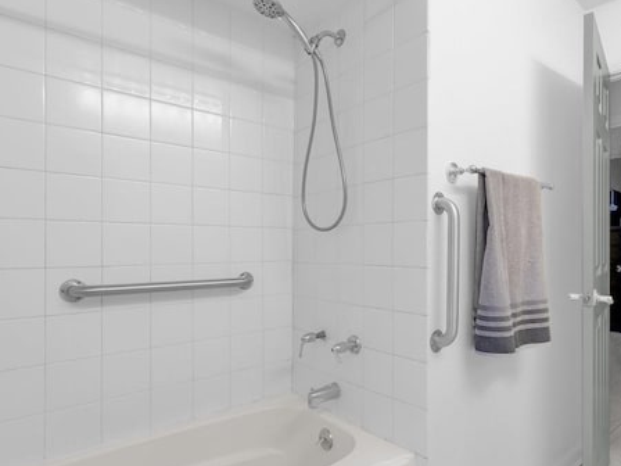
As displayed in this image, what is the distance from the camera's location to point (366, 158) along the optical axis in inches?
59.4

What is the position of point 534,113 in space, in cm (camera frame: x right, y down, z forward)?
(101, -54, 171)

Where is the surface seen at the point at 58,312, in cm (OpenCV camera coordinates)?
(-84, 27, 144)

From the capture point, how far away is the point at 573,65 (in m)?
1.95

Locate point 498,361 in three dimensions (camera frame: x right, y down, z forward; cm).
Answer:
(74, 51, 150)

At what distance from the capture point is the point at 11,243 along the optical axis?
138 centimetres

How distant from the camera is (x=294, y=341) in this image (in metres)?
1.93

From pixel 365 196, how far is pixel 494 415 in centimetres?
99

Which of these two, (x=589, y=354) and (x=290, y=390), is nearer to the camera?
(x=589, y=354)

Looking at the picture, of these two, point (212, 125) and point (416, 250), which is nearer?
point (416, 250)

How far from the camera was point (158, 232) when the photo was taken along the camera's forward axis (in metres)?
1.63

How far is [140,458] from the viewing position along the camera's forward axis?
1515mm

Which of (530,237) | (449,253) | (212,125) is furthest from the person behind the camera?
(212,125)

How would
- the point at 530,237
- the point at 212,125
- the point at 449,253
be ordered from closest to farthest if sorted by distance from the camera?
the point at 449,253
the point at 530,237
the point at 212,125

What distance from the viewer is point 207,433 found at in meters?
1.64

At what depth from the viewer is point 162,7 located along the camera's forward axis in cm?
167

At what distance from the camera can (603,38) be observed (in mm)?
2038

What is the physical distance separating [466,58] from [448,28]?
0.13 meters

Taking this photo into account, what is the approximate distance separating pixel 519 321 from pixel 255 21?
1.69 m

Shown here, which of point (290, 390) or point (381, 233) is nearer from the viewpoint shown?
point (381, 233)

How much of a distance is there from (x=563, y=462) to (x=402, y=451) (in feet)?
3.85

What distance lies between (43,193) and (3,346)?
0.50 metres

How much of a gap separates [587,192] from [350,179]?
939 mm
